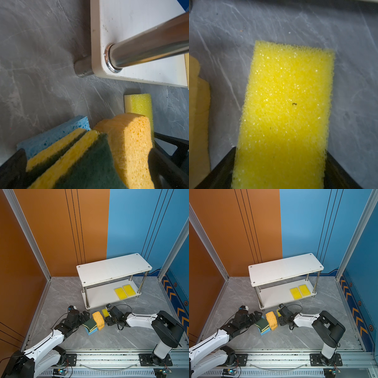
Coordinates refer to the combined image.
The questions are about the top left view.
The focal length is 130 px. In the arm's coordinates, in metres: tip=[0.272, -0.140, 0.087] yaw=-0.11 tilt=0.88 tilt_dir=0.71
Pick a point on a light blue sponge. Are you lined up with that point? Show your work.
Light blue sponge: pixel (52, 135)
Where the gripper would land if lowered straight down: (87, 157)
Gap right in the picture ≈ -0.006 m
Gap up in the picture ≈ 0.007 m
Picture right, in the arm's axes = (cos(yaw), sin(yaw)) = (cos(-0.11), sin(-0.11)) = (0.994, -0.110)
Picture up, in the arm's axes = (-sin(yaw), cos(yaw)) = (0.110, 0.994)
Move = gap right × picture right + gap up × picture up = -0.006 × (0.994, -0.110) + 0.007 × (0.110, 0.994) = (-0.005, 0.008) m
Goal = tip + move = (0.272, -0.140) + (-0.005, 0.008) = (0.267, -0.132) m
Length of the move = √((-0.005)² + 0.008²) = 0.009 m
Lined up (within 0.02 m)? 0.009 < 0.02, so yes
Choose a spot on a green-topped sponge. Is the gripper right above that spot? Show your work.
Green-topped sponge: pixel (88, 168)
Where the gripper would land if lowered straight down: (87, 157)
Gap right in the picture ≈ -0.002 m
Gap up in the picture ≈ -0.005 m
Picture right, in the arm's axes = (cos(yaw), sin(yaw)) = (cos(-0.11), sin(-0.11)) = (0.994, -0.110)
Picture up, in the arm's axes = (-sin(yaw), cos(yaw)) = (0.110, 0.994)
Move = gap right × picture right + gap up × picture up = -0.002 × (0.994, -0.110) + (-0.005) × (0.110, 0.994) = (-0.003, -0.005) m
Goal = tip + move = (0.272, -0.140) + (-0.003, -0.005) = (0.269, -0.145) m
Length of the move = √((-0.003)² + (-0.005)²) = 0.006 m
Lined up (within 0.02 m)? 0.006 < 0.02, so yes
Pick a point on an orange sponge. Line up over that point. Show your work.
Orange sponge: pixel (130, 145)
Where the gripper would land if lowered straight down: (87, 157)
Gap right in the picture ≈ 0.072 m
Gap up in the picture ≈ -0.007 m, after correcting for the viewing angle (in raw pixels, the point is above the landing spot)
Picture right, in the arm's axes = (cos(yaw), sin(yaw)) = (cos(-0.11), sin(-0.11)) = (0.994, -0.110)
Picture up, in the arm's axes = (-sin(yaw), cos(yaw)) = (0.110, 0.994)
Move = gap right × picture right + gap up × picture up = 0.072 × (0.994, -0.110) + (-0.007) × (0.110, 0.994) = (0.071, -0.015) m
Goal = tip + move = (0.272, -0.140) + (0.071, -0.015) = (0.343, -0.155) m
Length of the move = √(0.071² + (-0.015)²) = 0.073 m
Lined up before the move (within 0.02 m)? 0.073 ≥ 0.02, so no
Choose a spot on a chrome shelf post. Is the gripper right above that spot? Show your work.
Chrome shelf post: pixel (185, 38)
Where the gripper would land if lowered straight down: (87, 157)
Gap right in the picture ≈ 0.036 m
Gap up in the picture ≈ 0.076 m
Picture right, in the arm's axes = (cos(yaw), sin(yaw)) = (cos(-0.11), sin(-0.11)) = (0.994, -0.110)
Picture up, in the arm's axes = (-sin(yaw), cos(yaw)) = (0.110, 0.994)
Move = gap right × picture right + gap up × picture up = 0.036 × (0.994, -0.110) + 0.076 × (0.110, 0.994) = (0.044, 0.072) m
Goal = tip + move = (0.272, -0.140) + (0.044, 0.072) = (0.316, -0.068) m
Length of the move = √(0.044² + 0.072²) = 0.084 m
Lined up (within 0.02 m)? 0.084 ≥ 0.02, so no
